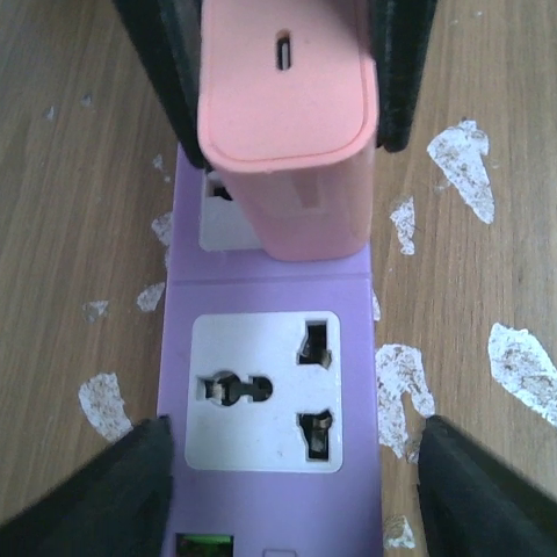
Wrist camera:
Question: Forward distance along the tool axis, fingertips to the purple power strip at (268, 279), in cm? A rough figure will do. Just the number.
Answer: 2

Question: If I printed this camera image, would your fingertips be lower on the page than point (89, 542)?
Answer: No.

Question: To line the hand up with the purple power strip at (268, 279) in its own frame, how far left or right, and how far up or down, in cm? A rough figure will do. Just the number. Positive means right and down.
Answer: (-1, -3)

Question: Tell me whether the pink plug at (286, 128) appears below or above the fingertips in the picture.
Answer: Above.

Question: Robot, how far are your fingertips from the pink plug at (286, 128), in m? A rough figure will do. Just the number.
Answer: 0.06

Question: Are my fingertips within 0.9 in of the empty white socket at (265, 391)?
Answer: Yes.

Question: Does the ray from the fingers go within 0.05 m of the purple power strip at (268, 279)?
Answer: Yes.

